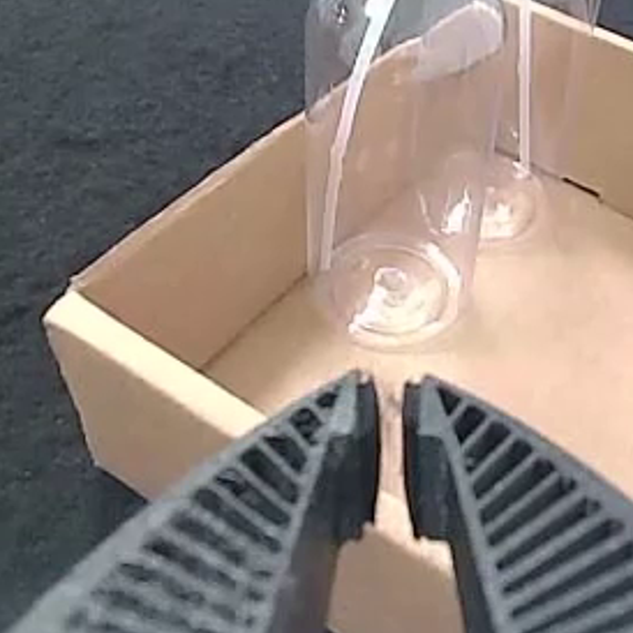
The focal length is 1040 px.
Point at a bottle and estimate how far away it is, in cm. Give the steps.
Location: (407, 40)
Endpoints: (311, 3), (501, 24)
Span in the image = √((501 − 311)² + (24 − 3)²) = 191 px
Actual span ≈ 3.8 cm
Distance = focal length × actual span / span in the image = 1040 × 3.8 / 191 = 20.7 cm
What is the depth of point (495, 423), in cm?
12.1
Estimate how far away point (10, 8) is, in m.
0.339
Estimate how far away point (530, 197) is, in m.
0.287
